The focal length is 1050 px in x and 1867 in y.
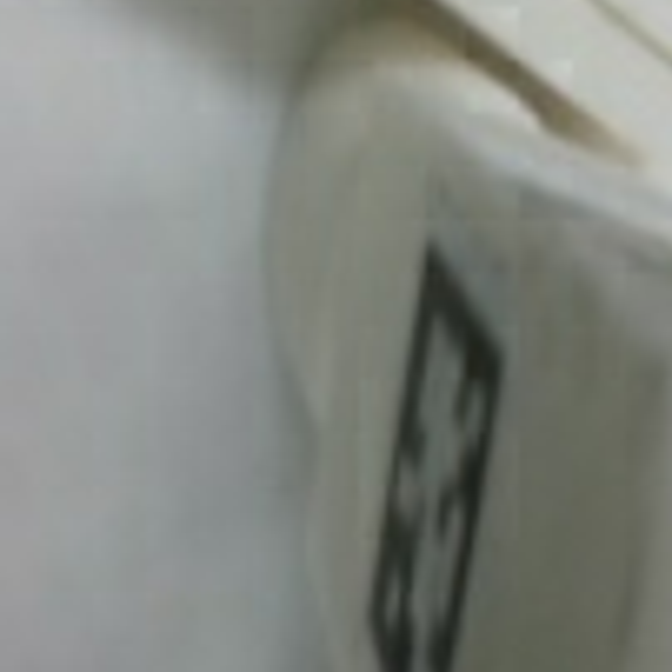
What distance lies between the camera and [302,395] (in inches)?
5.66

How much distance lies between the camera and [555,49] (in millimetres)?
119

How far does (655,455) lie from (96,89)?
95 mm

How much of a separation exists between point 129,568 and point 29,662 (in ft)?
0.047

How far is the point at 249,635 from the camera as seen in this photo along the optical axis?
0.149 metres

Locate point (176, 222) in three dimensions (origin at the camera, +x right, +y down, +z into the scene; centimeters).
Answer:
(-2.0, -0.8, 13.6)

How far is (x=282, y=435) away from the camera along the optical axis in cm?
14.5

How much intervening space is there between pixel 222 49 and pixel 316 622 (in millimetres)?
49

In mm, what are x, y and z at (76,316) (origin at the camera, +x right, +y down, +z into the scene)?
(-33, -1, 134)

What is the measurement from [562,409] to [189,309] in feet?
0.296

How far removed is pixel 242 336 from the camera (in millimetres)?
141

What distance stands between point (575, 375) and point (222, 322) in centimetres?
9.1

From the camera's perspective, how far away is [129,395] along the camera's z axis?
138 mm

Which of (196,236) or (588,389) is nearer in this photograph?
(588,389)

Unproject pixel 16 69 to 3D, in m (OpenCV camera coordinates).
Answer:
(-0.038, -0.018, 0.127)

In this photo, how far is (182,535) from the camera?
144 millimetres

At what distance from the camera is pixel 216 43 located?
13.3 cm

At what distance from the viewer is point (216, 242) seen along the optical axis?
138 mm

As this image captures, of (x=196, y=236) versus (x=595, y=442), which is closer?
(x=595, y=442)
